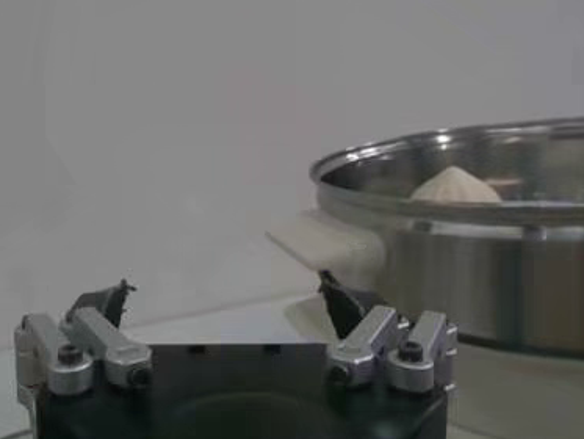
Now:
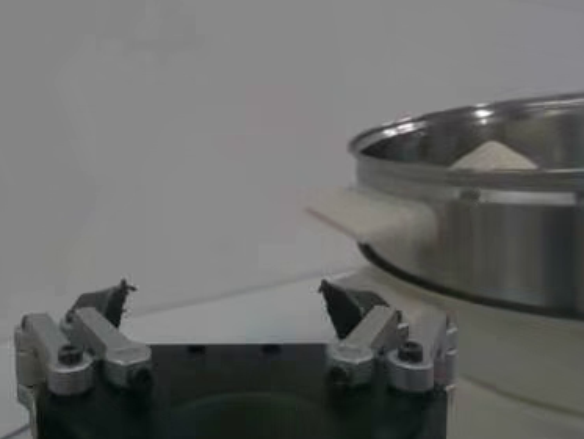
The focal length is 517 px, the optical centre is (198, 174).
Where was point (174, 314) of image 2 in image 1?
[142, 331]
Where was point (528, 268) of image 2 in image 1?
[477, 301]
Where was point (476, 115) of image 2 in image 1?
[438, 140]
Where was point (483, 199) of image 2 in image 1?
[434, 231]
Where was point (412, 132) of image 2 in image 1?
[375, 157]
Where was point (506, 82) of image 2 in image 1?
[474, 105]
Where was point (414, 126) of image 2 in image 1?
[376, 150]
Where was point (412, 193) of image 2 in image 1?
[368, 221]
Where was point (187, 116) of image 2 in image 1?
[158, 133]
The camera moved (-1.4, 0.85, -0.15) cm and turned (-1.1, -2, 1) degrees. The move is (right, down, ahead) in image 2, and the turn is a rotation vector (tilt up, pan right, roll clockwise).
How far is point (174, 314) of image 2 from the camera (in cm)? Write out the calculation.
In image 1: (142, 331)
Lens distortion: small
Corrected for the turn = (142, 331) rotated by (1.1, 2, -1) degrees = (163, 321)
Shift in x = 163 − 174 = -11 px
Pixels from centre = 163 − 198 = -35 px
Depth = (focal length × move right − pixels from centre × move ahead) / shift = (517 × (-1.4) − (-35) × (-0.15)) / (-11) = (-723.8 − 5.25) / (-11) = -729.05 / (-11) = 66.3 cm
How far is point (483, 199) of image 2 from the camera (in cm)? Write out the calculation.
In image 1: (434, 231)
Lens distortion: small
Corrected for the turn = (434, 231) rotated by (1.1, 2, -1) degrees = (457, 218)
Shift in x = 457 − 483 = -26 px
Pixels from centre = 457 − 198 = 259 px
Depth = (focal length × move right − pixels from centre × move ahead) / shift = (517 × (-1.4) − 259 × (-0.15)) / (-26) = (-723.8 − (-38.85)) / (-26) = -684.95 / (-26) = 26.3 cm
